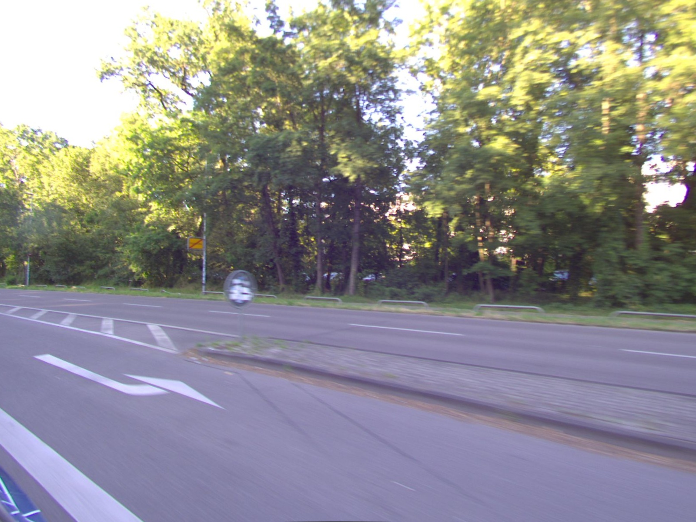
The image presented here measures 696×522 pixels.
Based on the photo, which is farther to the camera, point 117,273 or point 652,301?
point 117,273

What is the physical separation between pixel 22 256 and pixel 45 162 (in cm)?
1665

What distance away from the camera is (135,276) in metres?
32.1

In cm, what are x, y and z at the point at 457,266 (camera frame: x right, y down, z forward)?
(755, 40, 3020)

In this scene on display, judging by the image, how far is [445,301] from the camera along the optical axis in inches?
753

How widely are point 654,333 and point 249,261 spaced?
20.7 meters

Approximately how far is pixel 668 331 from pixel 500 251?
7.33 m

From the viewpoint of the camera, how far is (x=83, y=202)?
4658cm

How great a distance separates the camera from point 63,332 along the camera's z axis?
10454 millimetres

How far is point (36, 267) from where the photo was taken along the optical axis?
137 ft

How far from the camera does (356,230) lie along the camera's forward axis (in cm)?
2126

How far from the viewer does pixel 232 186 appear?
20542mm

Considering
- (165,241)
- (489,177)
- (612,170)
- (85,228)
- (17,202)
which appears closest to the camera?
(612,170)

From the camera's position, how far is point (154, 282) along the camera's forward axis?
30.7 metres

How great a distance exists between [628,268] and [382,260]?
22.3m

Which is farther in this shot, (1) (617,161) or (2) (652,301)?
(2) (652,301)

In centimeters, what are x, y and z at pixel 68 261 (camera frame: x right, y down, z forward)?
(-2406, 5, 3688)

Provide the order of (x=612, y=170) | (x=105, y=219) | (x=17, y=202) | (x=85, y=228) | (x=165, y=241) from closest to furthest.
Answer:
(x=612, y=170) → (x=165, y=241) → (x=105, y=219) → (x=17, y=202) → (x=85, y=228)

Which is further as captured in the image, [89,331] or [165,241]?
[165,241]

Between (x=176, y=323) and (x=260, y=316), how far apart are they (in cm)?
287

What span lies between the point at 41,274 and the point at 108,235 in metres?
9.70

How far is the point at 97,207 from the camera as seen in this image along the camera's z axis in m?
43.6

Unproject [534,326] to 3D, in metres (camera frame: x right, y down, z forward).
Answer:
(4.53, 1.54, 10.66)
